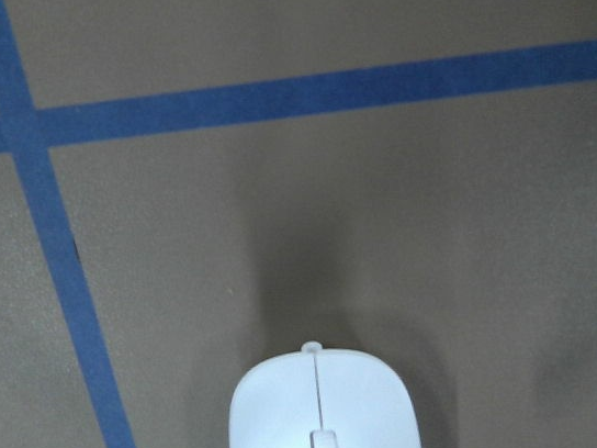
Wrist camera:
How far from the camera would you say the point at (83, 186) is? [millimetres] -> 142 millimetres or so.
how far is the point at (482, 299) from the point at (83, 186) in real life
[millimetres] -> Best guess: 122 millimetres.
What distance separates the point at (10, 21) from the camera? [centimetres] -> About 12.6 centimetres.
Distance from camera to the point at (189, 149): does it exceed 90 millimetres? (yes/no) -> yes
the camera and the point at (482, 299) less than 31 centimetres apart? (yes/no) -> yes
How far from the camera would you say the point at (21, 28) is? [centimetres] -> Roughly 12.7 centimetres from the viewpoint.
